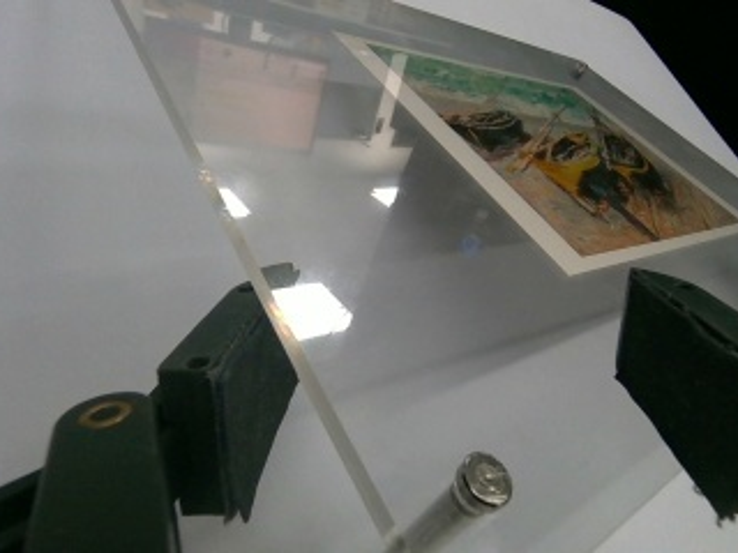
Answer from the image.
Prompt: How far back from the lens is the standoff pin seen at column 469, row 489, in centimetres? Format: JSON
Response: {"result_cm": 5.7}

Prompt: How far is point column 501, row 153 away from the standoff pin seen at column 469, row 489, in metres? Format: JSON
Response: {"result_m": 0.144}

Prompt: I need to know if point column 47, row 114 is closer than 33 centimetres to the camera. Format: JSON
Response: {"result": true}

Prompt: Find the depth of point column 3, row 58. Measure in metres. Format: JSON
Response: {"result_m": 0.147}

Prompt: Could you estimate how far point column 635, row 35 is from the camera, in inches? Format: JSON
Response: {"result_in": 21.5}

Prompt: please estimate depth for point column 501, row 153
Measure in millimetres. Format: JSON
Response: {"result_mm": 178}

